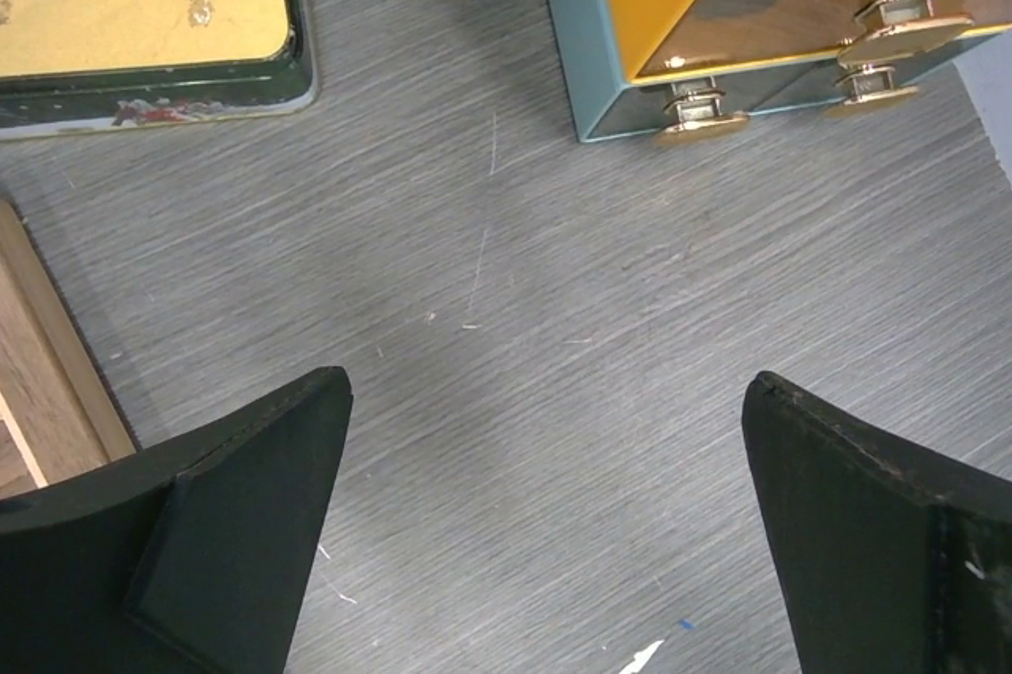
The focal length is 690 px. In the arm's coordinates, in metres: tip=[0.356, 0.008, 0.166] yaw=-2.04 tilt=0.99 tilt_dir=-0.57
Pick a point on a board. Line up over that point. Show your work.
Board: pixel (33, 433)
Going straight down, the gripper lands at: (492, 381)
Error right in the image ≈ -0.166 m
Error up in the image ≈ -0.019 m
Image right, in the arm's axes = (cos(yaw), sin(yaw)) = (cos(-2.04), sin(-2.04)) = (-0.452, -0.892)
Image up, in the arm's axes = (-sin(yaw), cos(yaw)) = (0.892, -0.452)
Move = error right × image right + error up × image up = -0.166 × (-0.452, -0.892) + (-0.019) × (0.892, -0.452) = (0.058, 0.157) m
Goal = tip + move = (0.356, 0.008) + (0.058, 0.157) = (0.414, 0.165) m
Length of the move = √(0.058² + 0.157²) = 0.167 m
Lined up already (within 0.02 m)? 0.167 ≥ 0.02, so no
